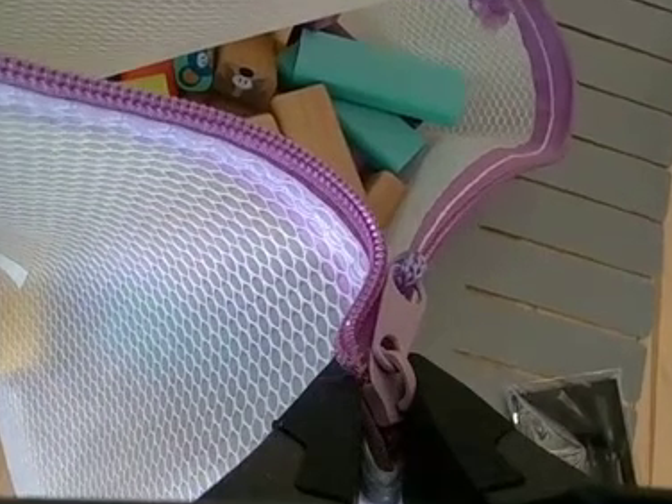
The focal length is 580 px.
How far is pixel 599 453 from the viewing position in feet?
0.930

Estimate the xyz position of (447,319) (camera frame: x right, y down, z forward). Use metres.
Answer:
(0.055, 0.033, 0.288)

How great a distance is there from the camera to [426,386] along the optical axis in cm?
8.8

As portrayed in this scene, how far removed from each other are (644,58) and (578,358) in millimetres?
182

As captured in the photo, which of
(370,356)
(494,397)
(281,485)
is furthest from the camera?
(494,397)

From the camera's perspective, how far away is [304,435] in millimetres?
71

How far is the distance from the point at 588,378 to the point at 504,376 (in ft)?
0.146

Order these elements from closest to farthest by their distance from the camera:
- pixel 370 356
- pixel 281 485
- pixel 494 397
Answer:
pixel 281 485 < pixel 370 356 < pixel 494 397

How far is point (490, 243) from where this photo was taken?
0.989 ft

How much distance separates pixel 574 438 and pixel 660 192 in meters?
0.145

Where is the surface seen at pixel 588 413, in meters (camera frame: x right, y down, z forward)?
(0.125, 0.080, 0.287)

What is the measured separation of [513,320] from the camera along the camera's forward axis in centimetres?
29.4

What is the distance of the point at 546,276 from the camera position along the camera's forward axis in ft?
0.992

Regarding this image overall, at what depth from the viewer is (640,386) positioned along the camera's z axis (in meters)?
0.297

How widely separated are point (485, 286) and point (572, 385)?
65 mm

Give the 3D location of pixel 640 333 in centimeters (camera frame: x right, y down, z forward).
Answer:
(15.8, 4.2, 30.4)

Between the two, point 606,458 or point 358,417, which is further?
point 606,458

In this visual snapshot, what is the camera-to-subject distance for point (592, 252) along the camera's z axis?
0.310 m

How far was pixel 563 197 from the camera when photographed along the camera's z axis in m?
0.315

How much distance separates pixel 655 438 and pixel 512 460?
27.4 cm

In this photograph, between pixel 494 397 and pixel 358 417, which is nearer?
pixel 358 417

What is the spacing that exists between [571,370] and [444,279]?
79mm

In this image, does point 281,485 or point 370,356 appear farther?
point 370,356
